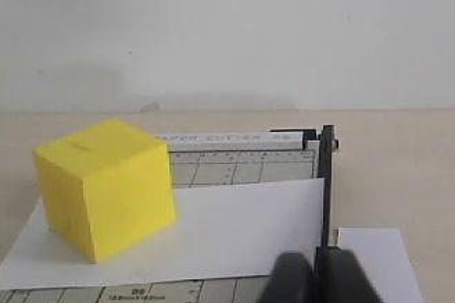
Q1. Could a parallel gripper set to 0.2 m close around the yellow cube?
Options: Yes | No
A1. Yes

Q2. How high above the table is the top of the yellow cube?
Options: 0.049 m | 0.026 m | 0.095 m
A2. 0.095 m

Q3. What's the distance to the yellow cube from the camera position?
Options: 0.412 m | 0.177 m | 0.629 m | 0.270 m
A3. 0.412 m

